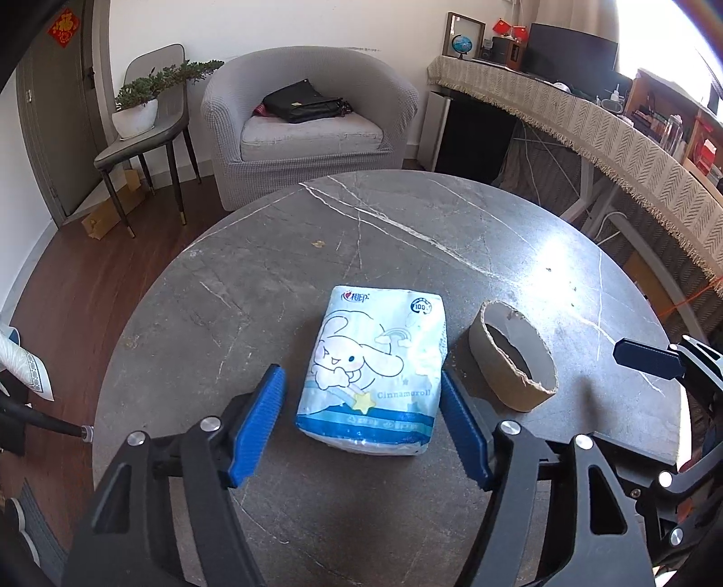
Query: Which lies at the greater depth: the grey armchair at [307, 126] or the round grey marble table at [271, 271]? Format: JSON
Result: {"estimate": "grey armchair"}
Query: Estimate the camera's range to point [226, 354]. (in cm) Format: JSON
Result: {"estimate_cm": 12.8}
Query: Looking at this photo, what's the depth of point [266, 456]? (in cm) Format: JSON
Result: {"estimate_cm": 10.0}
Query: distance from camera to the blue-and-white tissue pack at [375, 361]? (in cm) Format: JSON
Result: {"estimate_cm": 11.1}
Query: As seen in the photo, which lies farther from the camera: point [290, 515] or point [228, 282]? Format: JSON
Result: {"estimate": "point [228, 282]"}
